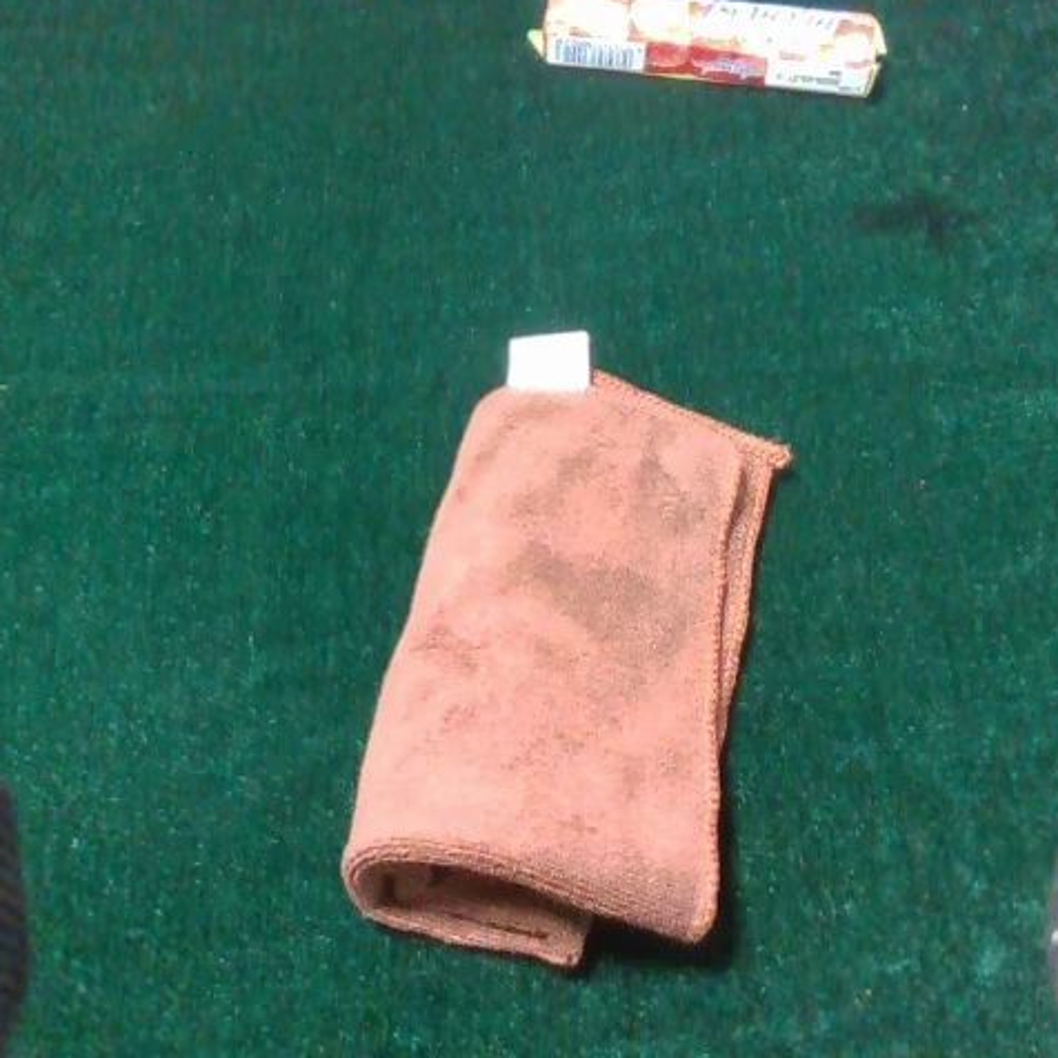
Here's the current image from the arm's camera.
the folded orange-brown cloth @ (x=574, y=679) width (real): 10cm
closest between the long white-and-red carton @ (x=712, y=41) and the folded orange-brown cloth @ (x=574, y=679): the folded orange-brown cloth
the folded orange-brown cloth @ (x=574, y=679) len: 18cm
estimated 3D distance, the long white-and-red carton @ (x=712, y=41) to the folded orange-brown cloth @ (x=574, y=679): 28cm
